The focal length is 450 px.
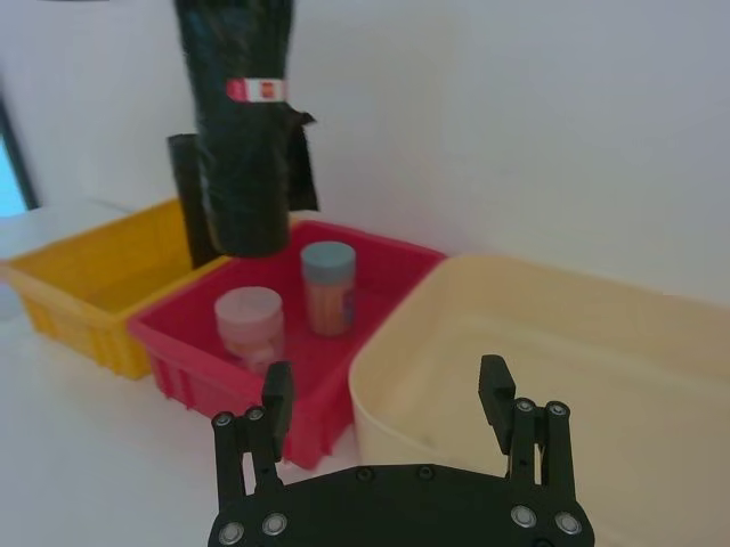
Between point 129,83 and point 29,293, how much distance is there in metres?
0.32

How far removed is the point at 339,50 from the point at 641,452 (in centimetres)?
40.8

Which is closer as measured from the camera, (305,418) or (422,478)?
(422,478)

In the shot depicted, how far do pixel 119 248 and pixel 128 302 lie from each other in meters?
0.07

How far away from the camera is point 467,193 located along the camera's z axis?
16.24 inches

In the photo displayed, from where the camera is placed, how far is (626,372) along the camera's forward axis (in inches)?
15.20

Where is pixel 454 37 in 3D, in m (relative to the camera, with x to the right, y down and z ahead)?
(0.071, -0.185, 0.348)

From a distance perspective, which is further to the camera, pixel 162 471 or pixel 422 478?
pixel 162 471

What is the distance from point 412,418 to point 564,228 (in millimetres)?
211

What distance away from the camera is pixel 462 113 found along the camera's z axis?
1.233 feet

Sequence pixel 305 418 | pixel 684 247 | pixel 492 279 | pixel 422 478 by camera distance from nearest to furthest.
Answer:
pixel 422 478 → pixel 305 418 → pixel 684 247 → pixel 492 279

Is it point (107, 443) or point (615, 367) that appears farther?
point (615, 367)

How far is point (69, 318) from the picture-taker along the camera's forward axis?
0.36 metres

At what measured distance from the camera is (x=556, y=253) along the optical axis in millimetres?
411

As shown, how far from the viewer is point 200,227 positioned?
0.48 meters

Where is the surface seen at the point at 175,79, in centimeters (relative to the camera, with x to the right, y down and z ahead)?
(-22.5, -23.4, 53.5)

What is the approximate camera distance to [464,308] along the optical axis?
457 mm

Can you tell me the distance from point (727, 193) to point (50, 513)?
514 mm

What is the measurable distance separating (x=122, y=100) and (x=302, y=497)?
0.63 meters

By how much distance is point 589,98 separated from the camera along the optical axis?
33.1cm

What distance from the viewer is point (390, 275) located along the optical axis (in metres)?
0.48

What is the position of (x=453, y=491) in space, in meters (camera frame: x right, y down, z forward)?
(0.022, 0.053, 0.108)

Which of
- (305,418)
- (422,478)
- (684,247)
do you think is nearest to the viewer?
(422,478)
